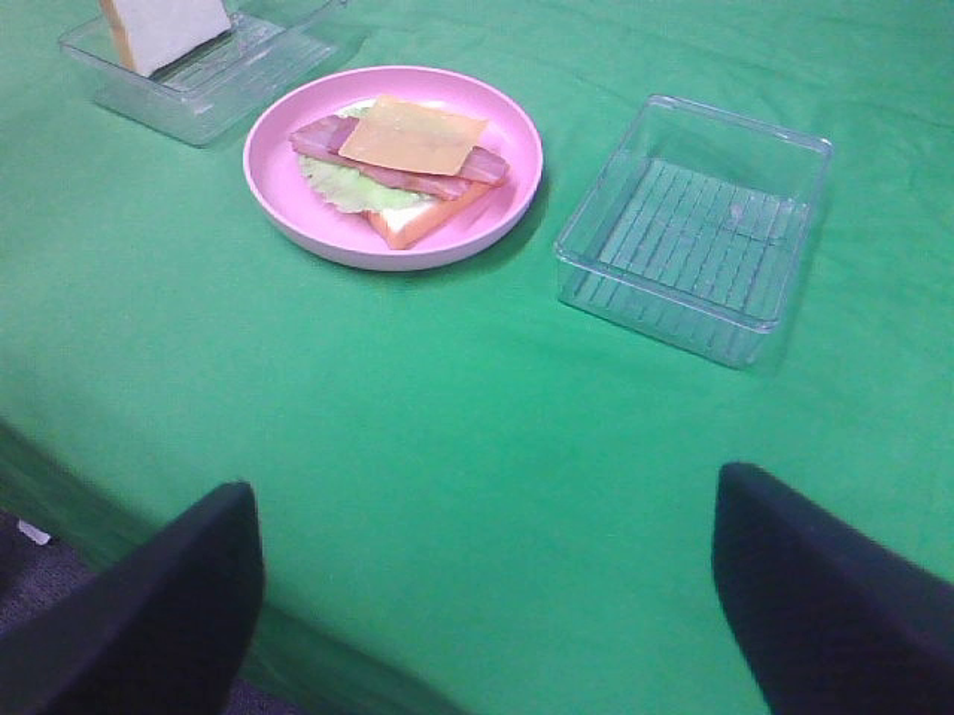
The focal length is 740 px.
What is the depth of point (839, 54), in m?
0.671
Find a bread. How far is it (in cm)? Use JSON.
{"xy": [154, 30], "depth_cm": 59.1}
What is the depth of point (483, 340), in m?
0.446
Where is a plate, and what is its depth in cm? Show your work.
Position in the image: (325, 231)
Endpoints: (245, 168), (541, 168)
Size in the image = 541 − 245 = 296 px
True size ≈ 20.0 cm
Distance from the camera = focal length × true size ÷ size in the image = 740 × 20.0 ÷ 296 = 50.0 cm
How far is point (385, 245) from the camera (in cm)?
48.9
